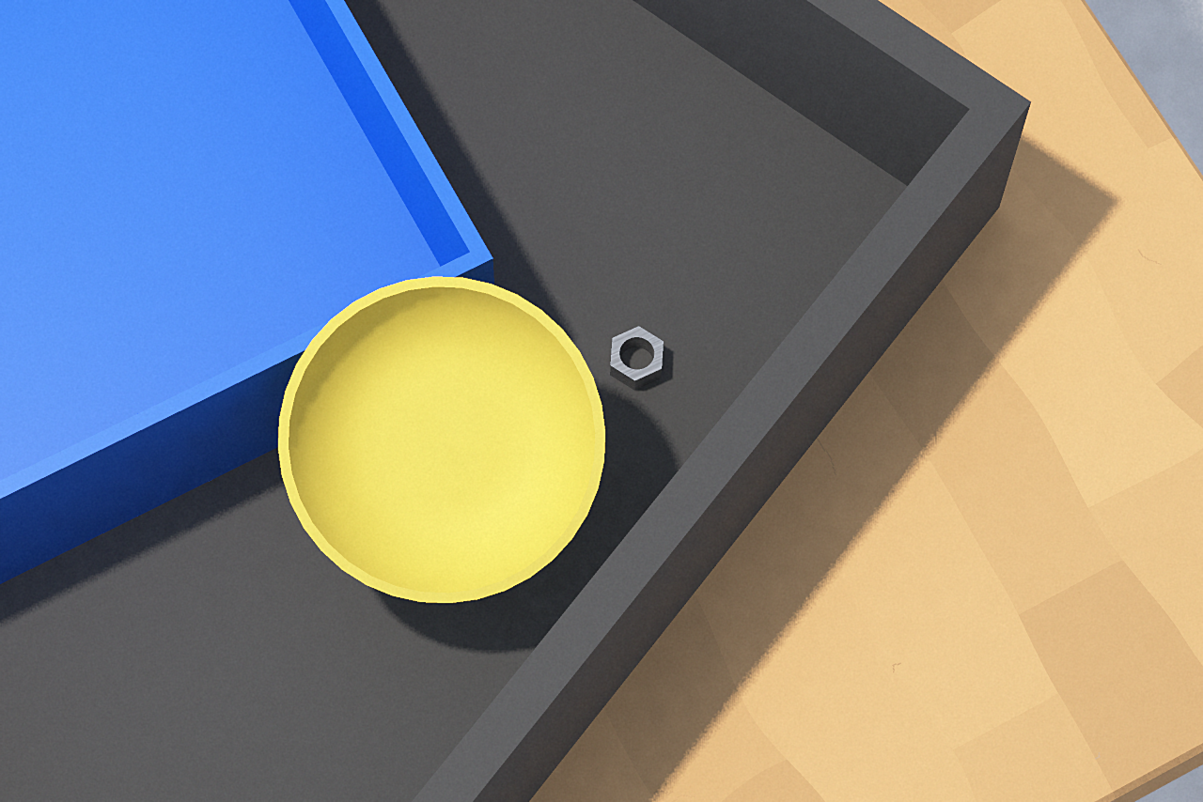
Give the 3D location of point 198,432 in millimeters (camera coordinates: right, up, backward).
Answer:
(-120, -9, -922)

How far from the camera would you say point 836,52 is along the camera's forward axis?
3.134 ft

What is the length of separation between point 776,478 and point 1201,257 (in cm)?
16.1

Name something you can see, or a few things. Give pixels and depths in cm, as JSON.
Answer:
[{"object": "nut", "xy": [631, 342], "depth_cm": 97.2}]

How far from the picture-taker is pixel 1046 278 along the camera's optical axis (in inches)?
38.97

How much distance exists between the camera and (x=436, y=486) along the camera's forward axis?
92.3cm

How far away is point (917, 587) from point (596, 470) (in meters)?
0.12

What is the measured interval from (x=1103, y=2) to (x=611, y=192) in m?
1.05

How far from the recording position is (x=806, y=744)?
0.93m

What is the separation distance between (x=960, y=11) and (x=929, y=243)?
12.7cm

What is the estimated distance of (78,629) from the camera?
94.1 centimetres

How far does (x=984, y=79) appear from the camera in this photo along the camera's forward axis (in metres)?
0.93

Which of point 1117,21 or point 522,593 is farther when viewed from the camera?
point 1117,21

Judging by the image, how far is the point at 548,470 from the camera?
92.0cm

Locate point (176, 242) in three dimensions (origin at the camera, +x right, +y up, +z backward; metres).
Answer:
(-0.135, 0.050, -0.985)

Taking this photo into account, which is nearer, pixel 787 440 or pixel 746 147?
pixel 787 440

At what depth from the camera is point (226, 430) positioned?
93.1 cm

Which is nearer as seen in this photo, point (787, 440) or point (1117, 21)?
point (787, 440)
